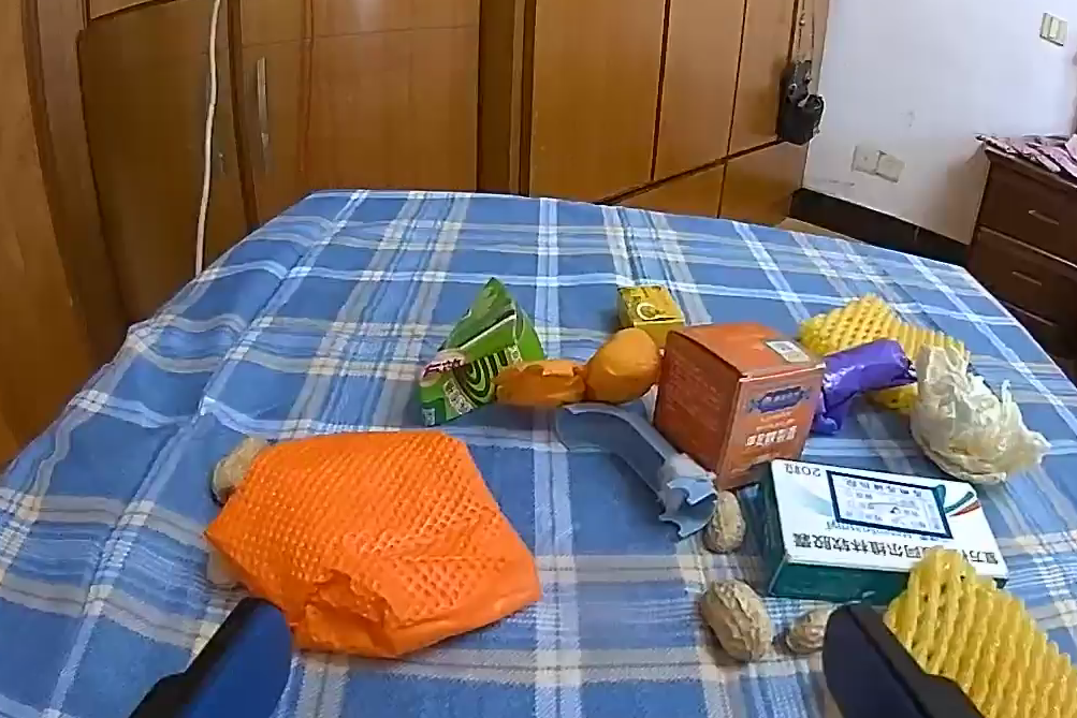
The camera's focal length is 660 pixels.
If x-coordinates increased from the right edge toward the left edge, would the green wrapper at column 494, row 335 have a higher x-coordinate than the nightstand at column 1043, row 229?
yes

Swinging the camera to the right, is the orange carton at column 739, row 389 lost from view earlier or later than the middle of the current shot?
later

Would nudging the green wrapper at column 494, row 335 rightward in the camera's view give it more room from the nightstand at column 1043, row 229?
no

